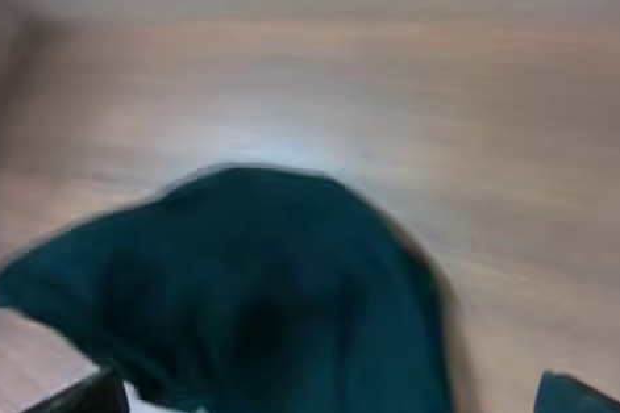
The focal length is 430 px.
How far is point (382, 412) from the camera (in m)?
0.34
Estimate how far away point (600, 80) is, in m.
0.37
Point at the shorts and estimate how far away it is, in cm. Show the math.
Location: (253, 309)
Edge pixels: (68, 338), (440, 301)
Apparent size = √((440 - 68)² + (338 - 301)²) = 374 px
Actual size ≈ 30.8 cm
Distance = focal length · actual size / apparent size = 430 · 30.8 / 374 = 35.4 cm
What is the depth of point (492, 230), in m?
0.37
